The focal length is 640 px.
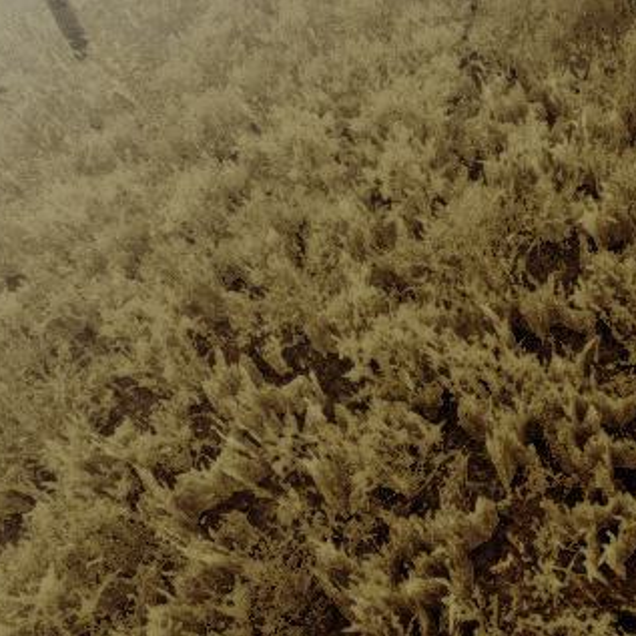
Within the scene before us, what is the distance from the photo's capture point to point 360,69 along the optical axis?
17.7 ft

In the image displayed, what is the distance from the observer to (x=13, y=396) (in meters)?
3.83

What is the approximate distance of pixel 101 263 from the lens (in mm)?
5364

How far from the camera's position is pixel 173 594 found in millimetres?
3271

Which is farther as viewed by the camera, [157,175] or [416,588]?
[157,175]

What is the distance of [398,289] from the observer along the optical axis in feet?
13.1

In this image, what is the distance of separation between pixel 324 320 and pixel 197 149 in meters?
3.16

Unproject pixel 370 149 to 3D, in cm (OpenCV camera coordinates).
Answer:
(39, -120, 448)

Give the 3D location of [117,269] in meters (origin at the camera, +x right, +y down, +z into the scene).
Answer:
(-1.42, -0.37, 4.99)

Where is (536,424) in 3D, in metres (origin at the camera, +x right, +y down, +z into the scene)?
(1.01, 0.49, 2.85)

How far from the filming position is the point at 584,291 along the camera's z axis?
3.13 m

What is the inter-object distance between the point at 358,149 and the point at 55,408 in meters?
2.56

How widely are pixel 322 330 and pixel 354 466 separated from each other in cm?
99

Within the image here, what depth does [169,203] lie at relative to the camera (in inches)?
195

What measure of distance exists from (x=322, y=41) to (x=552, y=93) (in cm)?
317

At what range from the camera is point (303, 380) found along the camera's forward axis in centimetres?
357

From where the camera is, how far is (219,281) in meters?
4.55

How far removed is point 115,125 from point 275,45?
1810 mm

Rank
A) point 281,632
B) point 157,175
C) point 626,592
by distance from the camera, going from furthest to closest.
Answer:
point 157,175 > point 281,632 > point 626,592

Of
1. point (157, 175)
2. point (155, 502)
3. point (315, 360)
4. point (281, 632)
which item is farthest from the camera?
point (157, 175)

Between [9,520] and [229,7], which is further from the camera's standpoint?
[229,7]

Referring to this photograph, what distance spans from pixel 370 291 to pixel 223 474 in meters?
1.20

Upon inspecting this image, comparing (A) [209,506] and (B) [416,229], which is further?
(B) [416,229]
